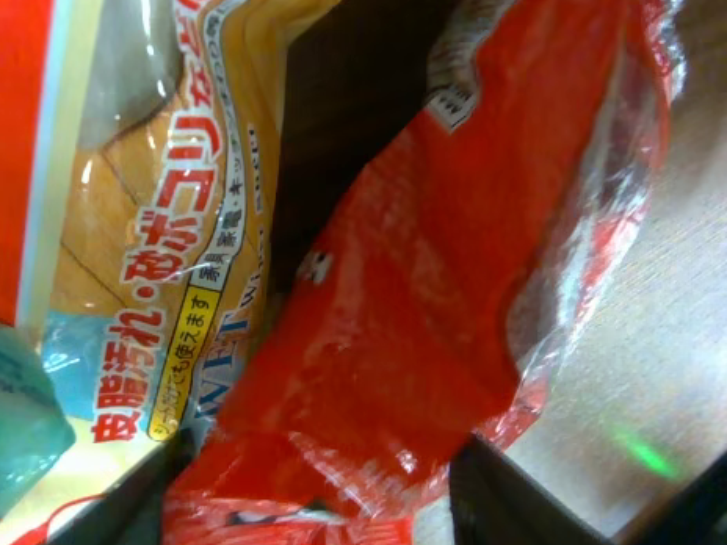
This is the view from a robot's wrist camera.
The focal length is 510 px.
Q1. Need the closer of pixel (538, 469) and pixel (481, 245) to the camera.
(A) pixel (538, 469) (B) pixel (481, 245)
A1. (B)

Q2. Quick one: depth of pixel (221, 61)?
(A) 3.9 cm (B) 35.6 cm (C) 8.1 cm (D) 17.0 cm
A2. (C)

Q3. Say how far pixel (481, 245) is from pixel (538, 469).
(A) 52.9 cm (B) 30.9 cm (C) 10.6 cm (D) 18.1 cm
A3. (D)

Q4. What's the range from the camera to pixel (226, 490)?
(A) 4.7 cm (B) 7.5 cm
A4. (B)

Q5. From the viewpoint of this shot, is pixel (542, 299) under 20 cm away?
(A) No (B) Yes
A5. (B)

